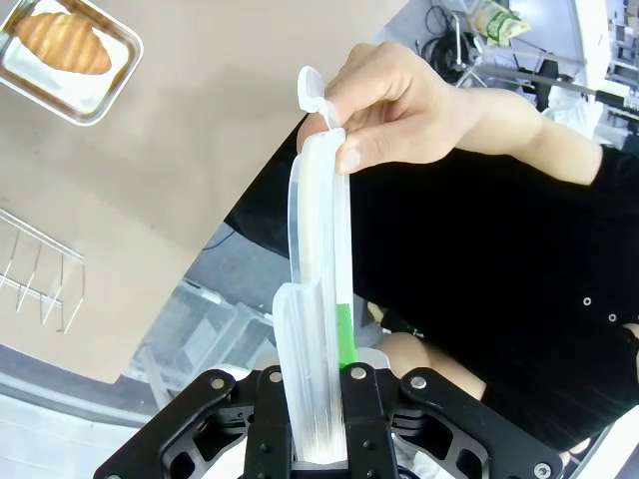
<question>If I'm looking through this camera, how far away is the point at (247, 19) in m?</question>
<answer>~0.5 m</answer>
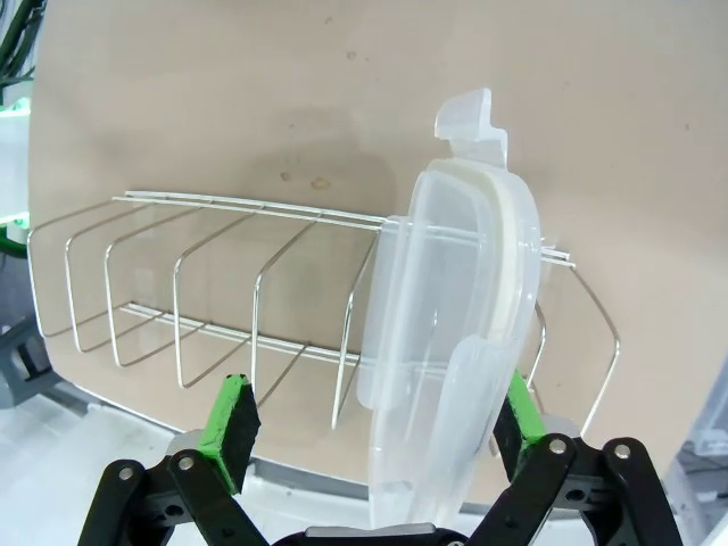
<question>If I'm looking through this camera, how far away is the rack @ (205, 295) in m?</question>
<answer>~0.3 m</answer>
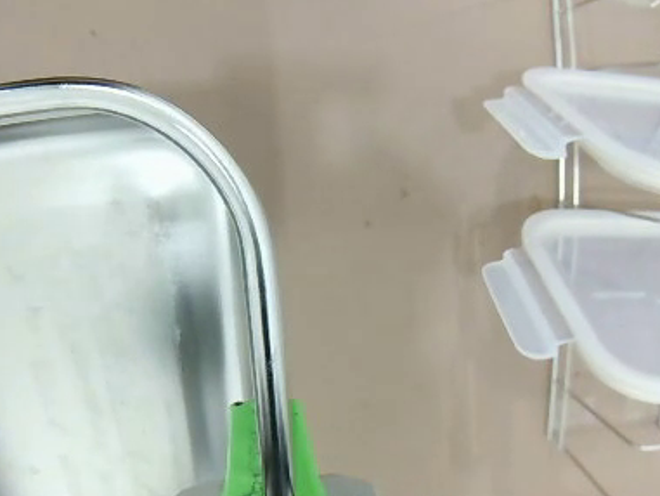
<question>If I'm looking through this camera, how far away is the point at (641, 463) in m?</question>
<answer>~0.4 m</answer>
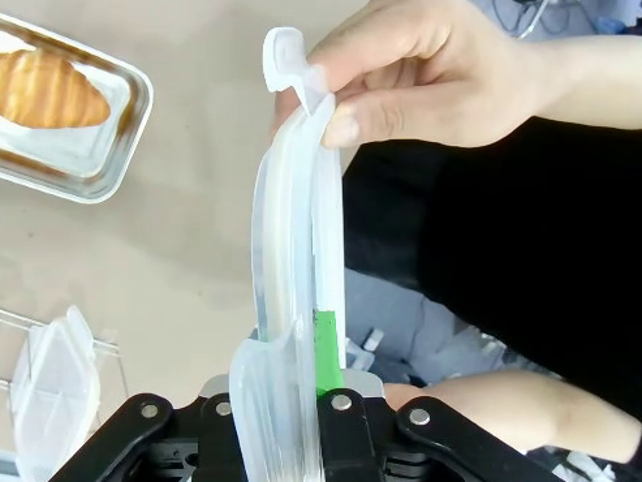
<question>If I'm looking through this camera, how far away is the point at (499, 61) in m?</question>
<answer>~0.2 m</answer>
